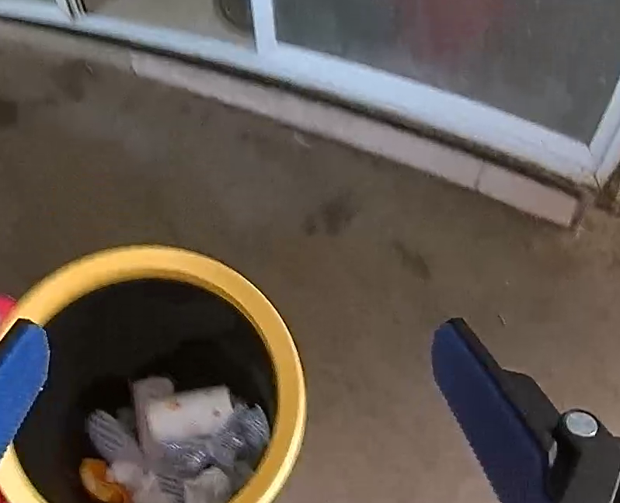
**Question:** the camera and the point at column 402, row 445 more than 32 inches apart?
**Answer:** No.

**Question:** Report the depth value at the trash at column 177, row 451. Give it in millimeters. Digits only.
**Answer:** 435

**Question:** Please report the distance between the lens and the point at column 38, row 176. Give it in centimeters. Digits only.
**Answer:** 83.7

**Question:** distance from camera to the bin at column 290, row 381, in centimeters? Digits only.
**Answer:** 35.2

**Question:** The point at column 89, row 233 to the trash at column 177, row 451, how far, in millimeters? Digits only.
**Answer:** 474

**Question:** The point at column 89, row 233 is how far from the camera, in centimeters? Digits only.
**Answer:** 76.4

